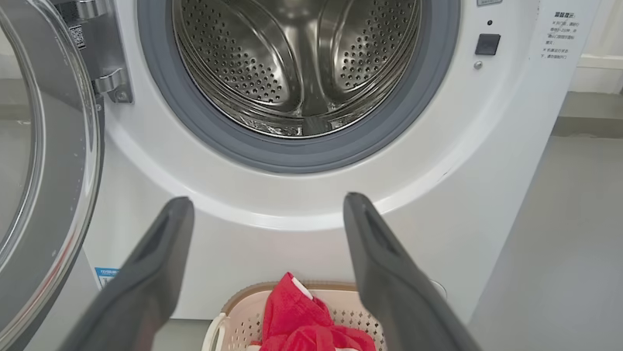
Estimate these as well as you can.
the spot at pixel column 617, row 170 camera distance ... 122.6 centimeters
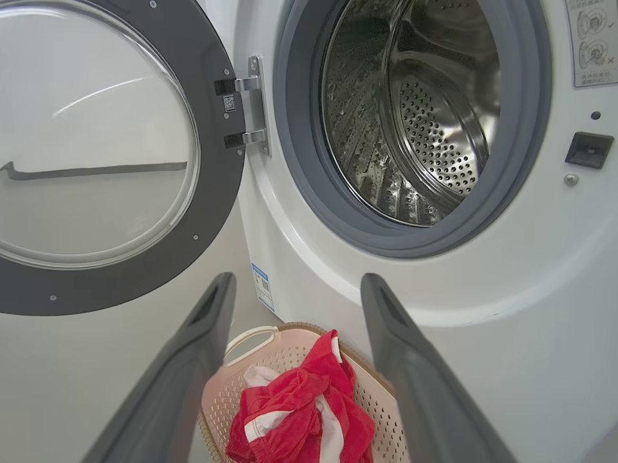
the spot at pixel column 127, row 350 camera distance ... 70.0 centimeters
